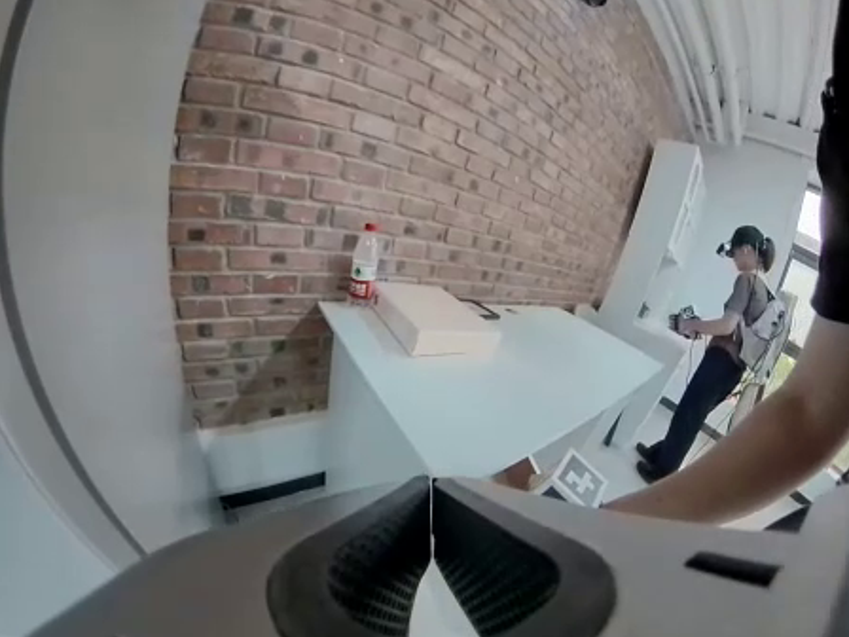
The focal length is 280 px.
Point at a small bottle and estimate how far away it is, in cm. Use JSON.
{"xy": [364, 272], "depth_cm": 71.4}
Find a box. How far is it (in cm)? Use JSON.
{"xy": [431, 323], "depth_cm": 62.6}
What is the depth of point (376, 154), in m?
0.647
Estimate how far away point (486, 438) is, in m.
0.429
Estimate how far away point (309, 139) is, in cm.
54.6
